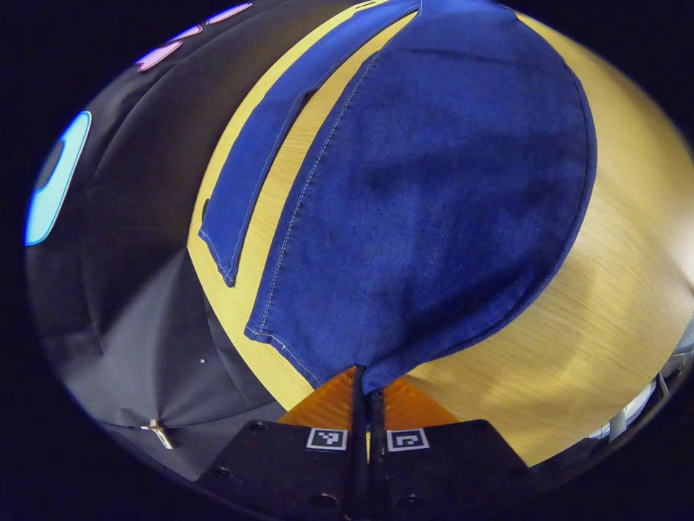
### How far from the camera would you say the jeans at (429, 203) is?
118 millimeters

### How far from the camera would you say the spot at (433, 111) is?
110 millimeters

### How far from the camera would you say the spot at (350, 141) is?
158 millimeters

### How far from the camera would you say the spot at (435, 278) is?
116 millimeters

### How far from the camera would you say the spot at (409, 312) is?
125 millimeters

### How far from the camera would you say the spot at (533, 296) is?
78 millimeters

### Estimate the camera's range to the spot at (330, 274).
168 millimeters

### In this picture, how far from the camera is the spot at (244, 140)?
303 millimeters

